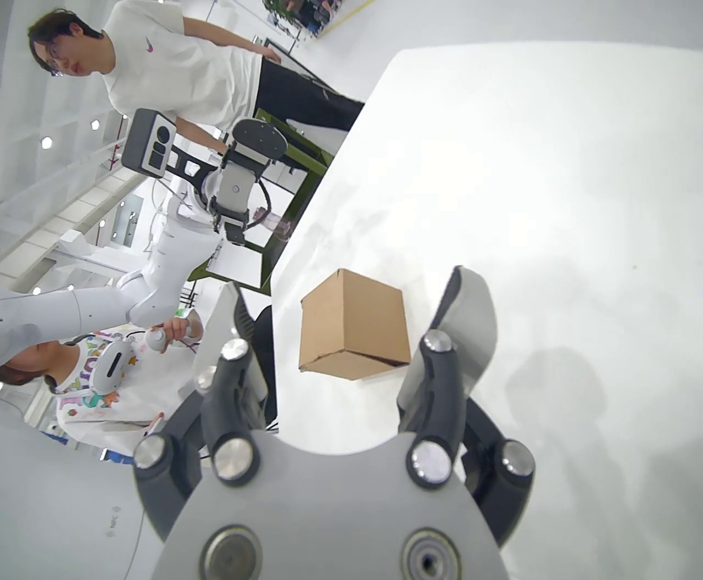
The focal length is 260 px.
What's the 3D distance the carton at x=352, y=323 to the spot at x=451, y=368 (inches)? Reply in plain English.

Straight line: 6.3in.

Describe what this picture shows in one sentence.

A two-fingered robot gripper reaches toward a small brown cardboard box on a white table, with another robot arm and two people off to the left.

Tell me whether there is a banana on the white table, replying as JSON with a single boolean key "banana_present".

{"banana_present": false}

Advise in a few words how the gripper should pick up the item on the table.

Grip opposite sides gently, without crushing.

